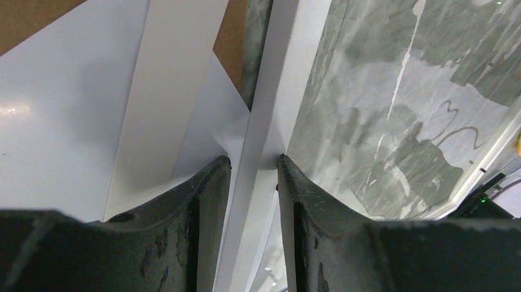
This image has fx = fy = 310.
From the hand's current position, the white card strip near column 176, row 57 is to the left.
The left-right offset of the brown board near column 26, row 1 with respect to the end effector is 5.4 cm to the left.
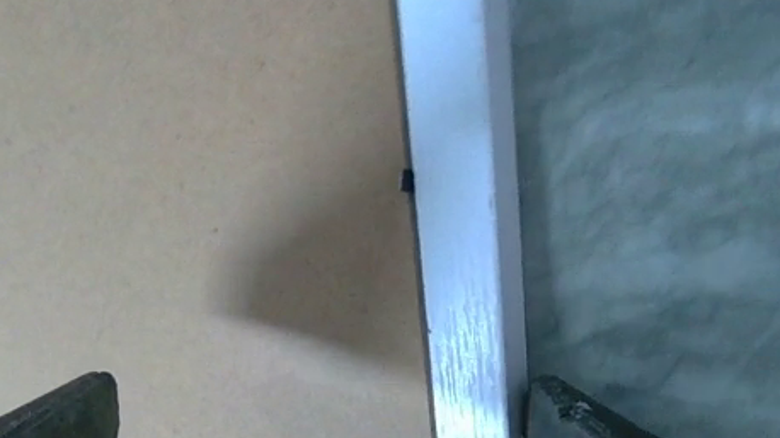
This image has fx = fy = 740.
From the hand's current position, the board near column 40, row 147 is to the left.
